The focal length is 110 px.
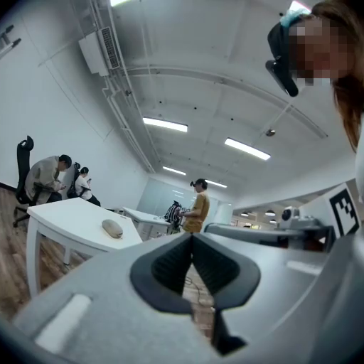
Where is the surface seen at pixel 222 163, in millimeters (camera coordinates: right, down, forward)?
(1806, -818, 4573)

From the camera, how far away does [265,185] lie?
357.0 centimetres

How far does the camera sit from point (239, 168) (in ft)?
14.127

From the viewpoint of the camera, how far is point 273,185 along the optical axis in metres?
3.122

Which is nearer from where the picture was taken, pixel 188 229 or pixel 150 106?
pixel 188 229

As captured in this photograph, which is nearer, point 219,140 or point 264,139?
point 264,139

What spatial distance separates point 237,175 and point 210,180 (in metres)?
1.536

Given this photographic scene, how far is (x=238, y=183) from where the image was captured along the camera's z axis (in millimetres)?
5602

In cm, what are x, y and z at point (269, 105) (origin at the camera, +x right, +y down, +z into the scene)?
(190.7, -169.8, 161.7)

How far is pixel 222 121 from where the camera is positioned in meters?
2.604

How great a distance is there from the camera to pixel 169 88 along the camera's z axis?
2156 millimetres

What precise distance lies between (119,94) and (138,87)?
0.560 m

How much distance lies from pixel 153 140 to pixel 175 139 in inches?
48.55

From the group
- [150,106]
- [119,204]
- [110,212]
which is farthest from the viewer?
[119,204]

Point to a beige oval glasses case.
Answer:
(112,228)

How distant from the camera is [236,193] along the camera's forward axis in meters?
5.579

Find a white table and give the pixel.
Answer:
(75, 219)

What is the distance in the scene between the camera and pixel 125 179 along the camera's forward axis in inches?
171.38

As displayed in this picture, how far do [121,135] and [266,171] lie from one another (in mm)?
5695
